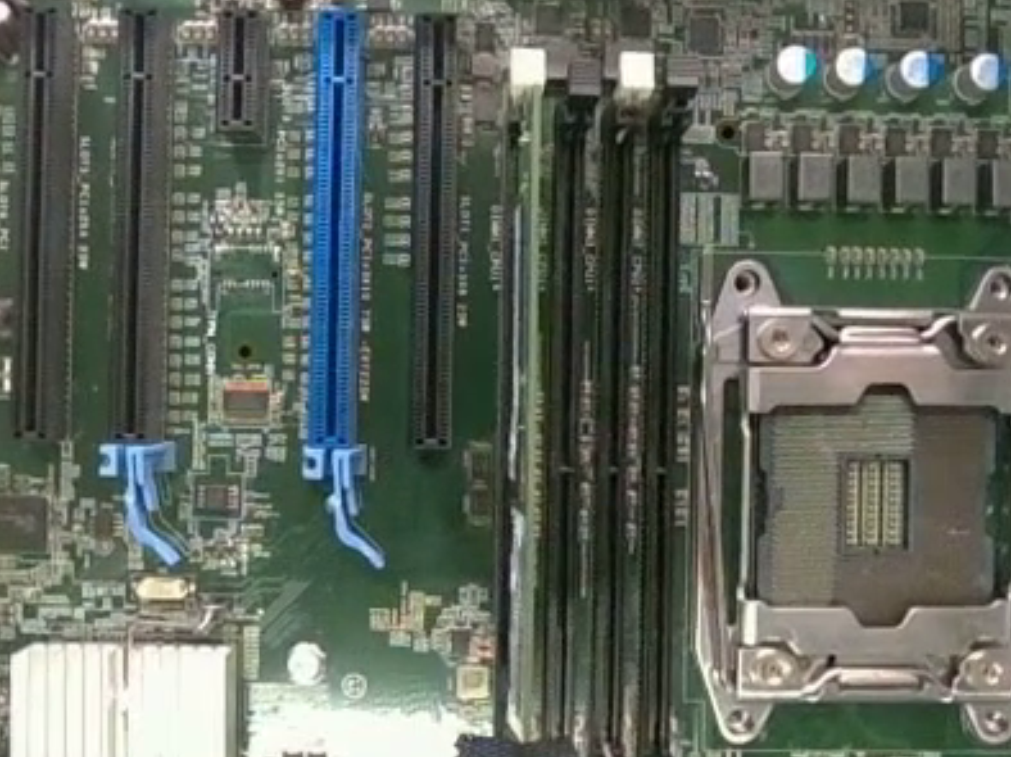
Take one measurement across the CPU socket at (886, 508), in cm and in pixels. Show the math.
True size ≈ 8.3 cm
Opposite edges: (886, 309), (886, 699)
Size in pixels = 699 - 309 = 390 px
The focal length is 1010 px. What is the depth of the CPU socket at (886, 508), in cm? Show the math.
Depth = focal length * true size / size in pixels = 1010 * 8.3 / 390 = 21.5 cm
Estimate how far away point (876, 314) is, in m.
0.216
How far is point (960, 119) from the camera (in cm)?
22.0
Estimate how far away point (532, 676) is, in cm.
21.3
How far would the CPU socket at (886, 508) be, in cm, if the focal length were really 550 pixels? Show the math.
Depth = focal length * true size / size in pixels = 550 * 8.3 / 390 = 11.7 cm
